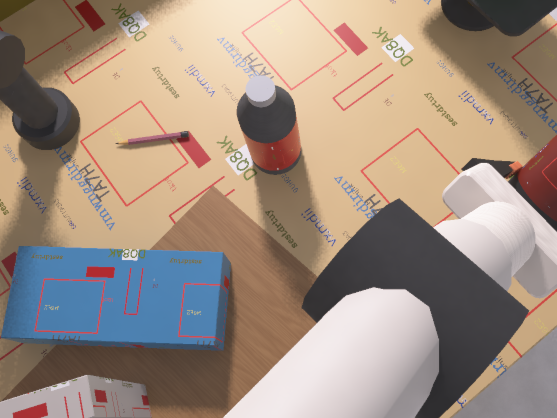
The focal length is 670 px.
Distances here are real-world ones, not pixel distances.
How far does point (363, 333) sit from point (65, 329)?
0.545 meters

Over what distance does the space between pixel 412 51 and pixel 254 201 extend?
28.7 centimetres

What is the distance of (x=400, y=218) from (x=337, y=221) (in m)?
0.497

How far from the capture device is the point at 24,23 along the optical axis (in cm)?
92.4

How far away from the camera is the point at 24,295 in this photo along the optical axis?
2.461ft

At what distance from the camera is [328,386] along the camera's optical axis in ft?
0.785

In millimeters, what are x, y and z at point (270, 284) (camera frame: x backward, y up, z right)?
(-784, -88, -9)

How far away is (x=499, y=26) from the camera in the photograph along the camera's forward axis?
74.2 centimetres

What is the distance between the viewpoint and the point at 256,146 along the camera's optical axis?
0.746 metres

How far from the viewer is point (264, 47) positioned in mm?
880

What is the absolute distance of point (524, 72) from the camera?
0.835 metres

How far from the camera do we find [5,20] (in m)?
0.928

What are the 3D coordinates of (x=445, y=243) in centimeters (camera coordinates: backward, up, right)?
(-30.6, -1.6, 7.8)

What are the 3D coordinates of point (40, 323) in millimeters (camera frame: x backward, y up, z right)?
(-739, -122, -254)

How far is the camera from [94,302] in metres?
0.740

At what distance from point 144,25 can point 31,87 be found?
202 millimetres
